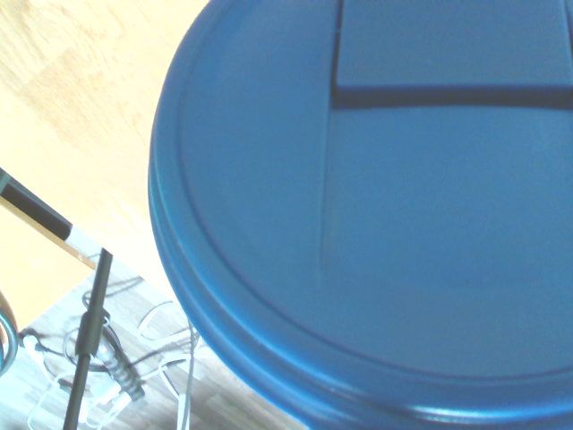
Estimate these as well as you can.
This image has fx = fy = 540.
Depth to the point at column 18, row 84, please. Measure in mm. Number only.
355
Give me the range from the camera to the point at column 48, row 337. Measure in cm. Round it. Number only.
150
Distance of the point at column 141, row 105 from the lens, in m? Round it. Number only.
0.38
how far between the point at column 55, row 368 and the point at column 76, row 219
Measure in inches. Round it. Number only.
53
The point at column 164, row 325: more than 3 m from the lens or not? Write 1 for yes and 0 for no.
0
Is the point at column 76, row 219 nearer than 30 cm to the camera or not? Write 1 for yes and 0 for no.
0
